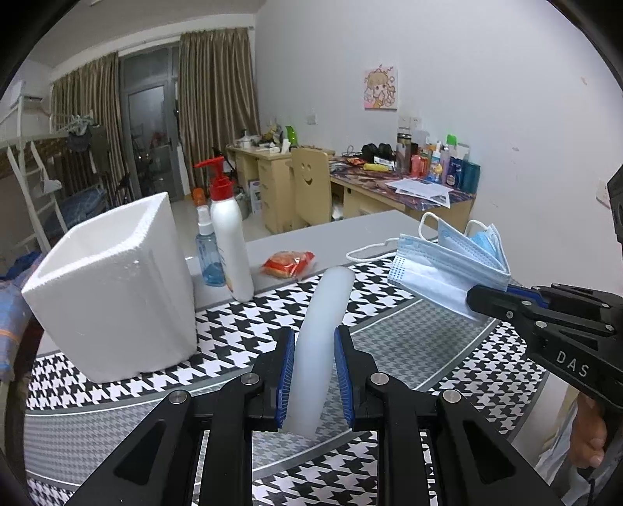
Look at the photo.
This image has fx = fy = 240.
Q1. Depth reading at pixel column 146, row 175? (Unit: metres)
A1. about 2.75 meters

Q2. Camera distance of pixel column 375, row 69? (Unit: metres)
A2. about 1.09 meters

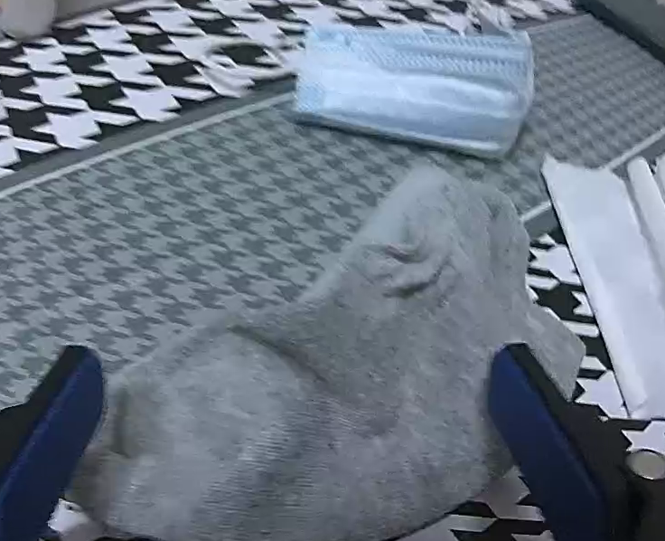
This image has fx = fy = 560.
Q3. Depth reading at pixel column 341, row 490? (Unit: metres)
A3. about 0.11 meters

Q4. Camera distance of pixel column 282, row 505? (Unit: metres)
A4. about 0.11 meters

